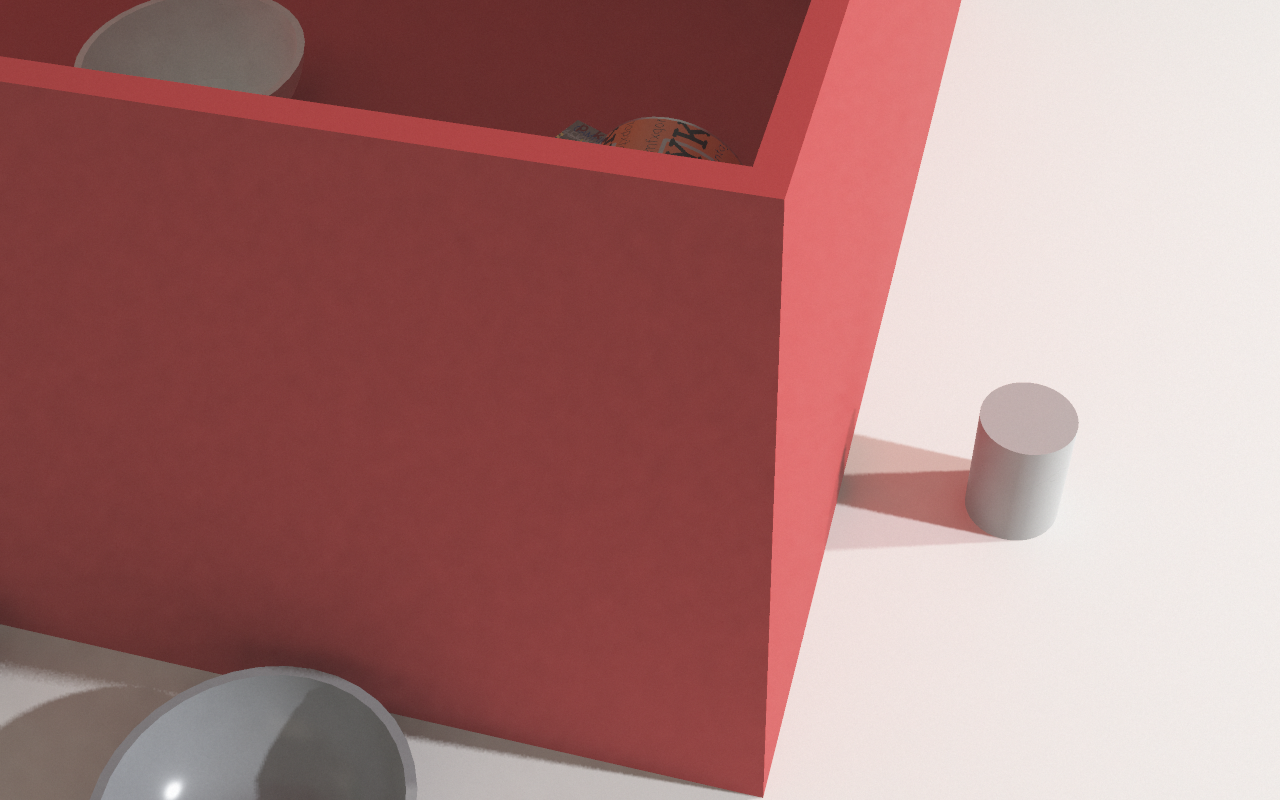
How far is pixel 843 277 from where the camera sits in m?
0.42

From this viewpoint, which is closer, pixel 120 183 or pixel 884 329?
pixel 120 183

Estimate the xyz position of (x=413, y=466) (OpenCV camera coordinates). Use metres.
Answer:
(-0.053, 0.016, 0.387)

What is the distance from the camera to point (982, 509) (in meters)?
0.51

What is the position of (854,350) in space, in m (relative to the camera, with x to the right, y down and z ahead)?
(0.065, -0.015, 0.493)

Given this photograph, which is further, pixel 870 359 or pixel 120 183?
pixel 870 359

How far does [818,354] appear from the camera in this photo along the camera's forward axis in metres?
0.40

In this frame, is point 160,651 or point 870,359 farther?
point 870,359

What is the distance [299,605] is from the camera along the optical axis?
450 millimetres

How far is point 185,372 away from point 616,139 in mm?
197

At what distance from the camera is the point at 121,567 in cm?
46.1

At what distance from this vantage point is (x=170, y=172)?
1.097ft

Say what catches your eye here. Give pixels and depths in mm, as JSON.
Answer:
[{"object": "cylinder", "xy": [1020, 460], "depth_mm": 487}]

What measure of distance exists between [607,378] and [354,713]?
0.532 ft

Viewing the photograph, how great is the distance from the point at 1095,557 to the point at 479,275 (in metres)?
0.26

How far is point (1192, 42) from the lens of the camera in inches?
26.91

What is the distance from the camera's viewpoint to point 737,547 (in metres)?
0.38

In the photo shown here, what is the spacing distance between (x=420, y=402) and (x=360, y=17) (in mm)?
390
